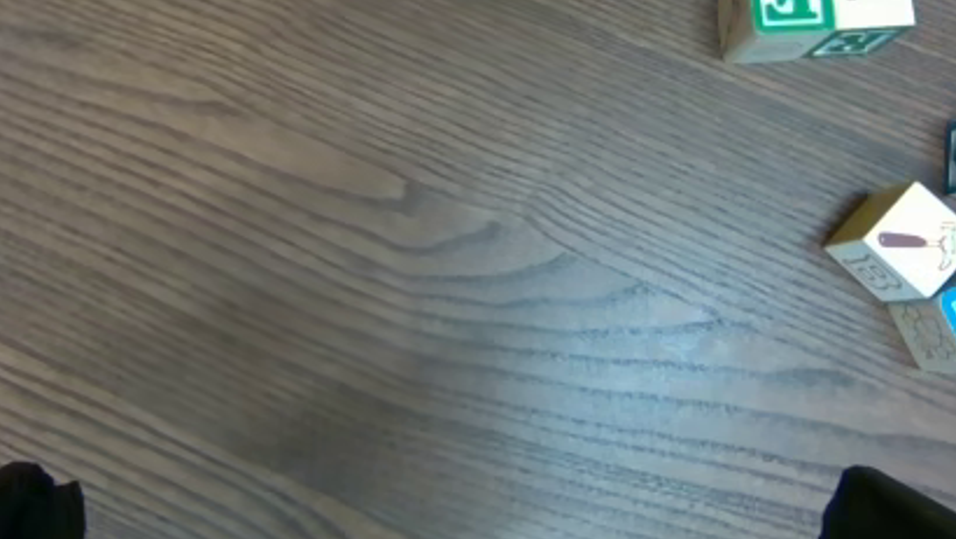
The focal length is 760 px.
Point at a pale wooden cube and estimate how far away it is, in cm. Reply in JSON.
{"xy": [903, 241], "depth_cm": 26.5}
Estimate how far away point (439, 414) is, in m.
0.288
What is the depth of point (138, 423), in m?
0.289
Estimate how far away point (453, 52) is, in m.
0.307
